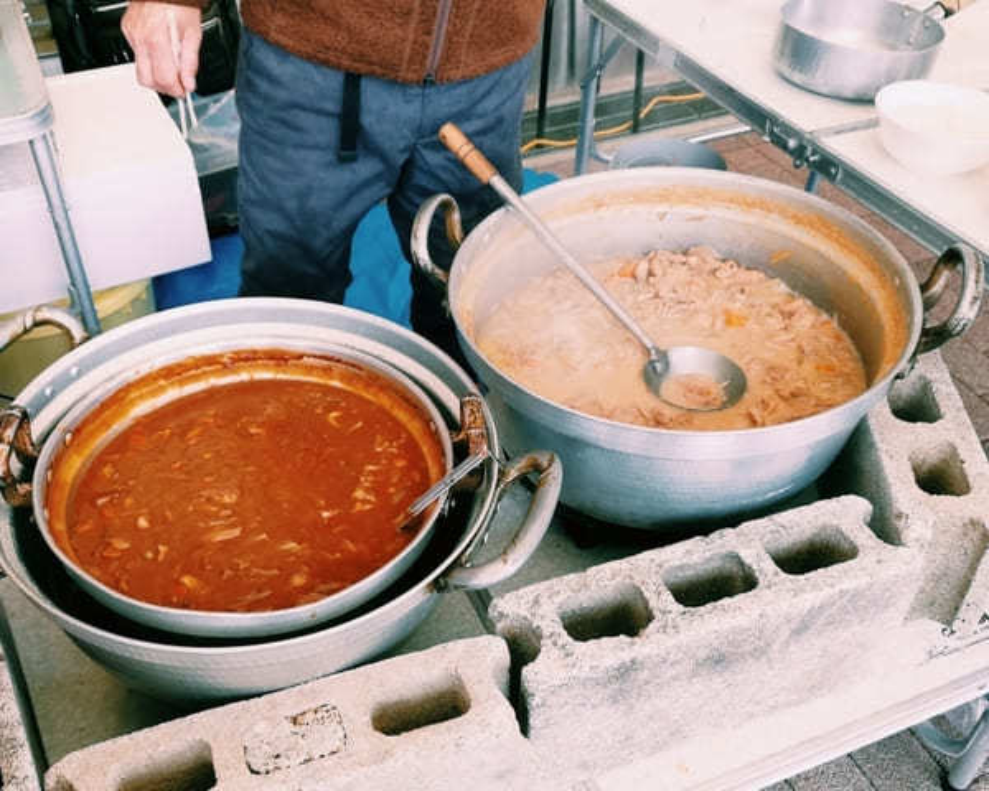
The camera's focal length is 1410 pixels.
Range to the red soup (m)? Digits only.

1.33

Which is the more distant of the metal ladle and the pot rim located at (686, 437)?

metal ladle

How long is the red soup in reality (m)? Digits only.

0.37

